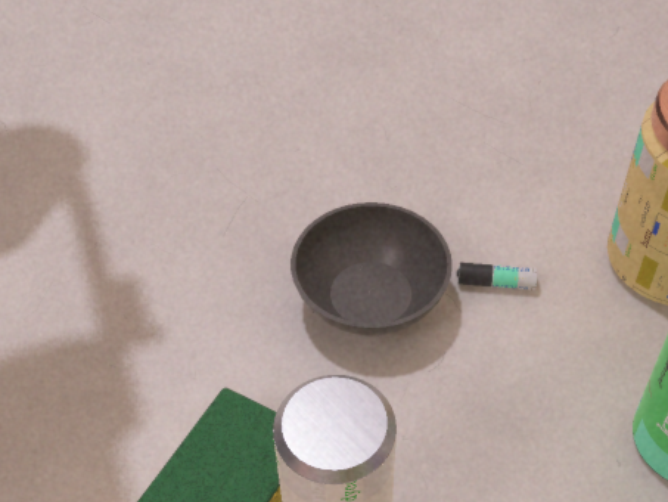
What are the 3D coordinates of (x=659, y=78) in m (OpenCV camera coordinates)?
(0.257, -0.136, 0.764)

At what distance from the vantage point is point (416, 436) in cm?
56.6

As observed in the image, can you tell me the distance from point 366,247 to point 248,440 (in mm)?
171

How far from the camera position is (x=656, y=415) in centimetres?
51.8

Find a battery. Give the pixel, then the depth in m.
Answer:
(497,276), 0.624 m

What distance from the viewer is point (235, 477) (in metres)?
0.512

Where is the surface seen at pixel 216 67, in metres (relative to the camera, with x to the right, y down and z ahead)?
(-0.093, -0.145, 0.781)

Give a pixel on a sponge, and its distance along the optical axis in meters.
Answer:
(214, 495), 0.506 meters

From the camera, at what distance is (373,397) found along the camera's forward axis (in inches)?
16.85

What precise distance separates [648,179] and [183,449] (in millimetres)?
302

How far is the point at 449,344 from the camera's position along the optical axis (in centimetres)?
60.6

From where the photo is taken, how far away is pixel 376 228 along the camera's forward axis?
642mm

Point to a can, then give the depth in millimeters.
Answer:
[336, 482], 407 millimeters

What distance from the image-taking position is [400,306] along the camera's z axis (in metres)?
0.621

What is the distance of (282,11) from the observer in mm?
827

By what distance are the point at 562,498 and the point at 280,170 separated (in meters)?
0.305
